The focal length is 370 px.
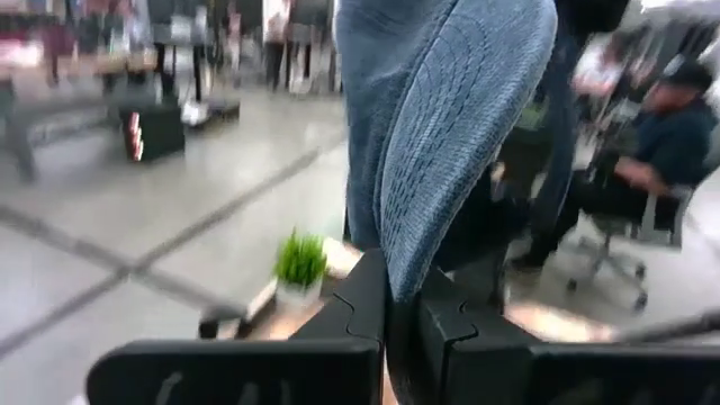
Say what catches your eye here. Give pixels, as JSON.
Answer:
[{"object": "person", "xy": [659, 134]}]

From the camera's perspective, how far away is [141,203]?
2757 mm

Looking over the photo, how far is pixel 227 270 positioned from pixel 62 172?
202.4cm

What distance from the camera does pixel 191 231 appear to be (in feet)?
8.237

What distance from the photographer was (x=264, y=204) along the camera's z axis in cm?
300.5

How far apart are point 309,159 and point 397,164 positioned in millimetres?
4031

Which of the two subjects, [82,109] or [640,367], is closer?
[640,367]

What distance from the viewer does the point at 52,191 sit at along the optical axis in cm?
273.4

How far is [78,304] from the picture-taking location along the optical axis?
5.864 feet

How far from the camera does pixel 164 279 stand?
2036 millimetres

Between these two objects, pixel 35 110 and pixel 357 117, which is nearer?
pixel 357 117

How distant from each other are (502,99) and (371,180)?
0.043 m

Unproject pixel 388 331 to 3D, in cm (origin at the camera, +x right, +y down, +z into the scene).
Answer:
(0.6, 2.8, 8.1)

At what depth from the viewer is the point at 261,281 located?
83.33 inches

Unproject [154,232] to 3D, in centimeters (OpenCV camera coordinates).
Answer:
(-140.0, 18.1, 244.2)

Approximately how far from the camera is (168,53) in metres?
3.627

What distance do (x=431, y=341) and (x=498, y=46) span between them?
6.4 centimetres

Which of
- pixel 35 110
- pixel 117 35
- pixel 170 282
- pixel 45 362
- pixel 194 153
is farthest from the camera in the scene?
pixel 194 153
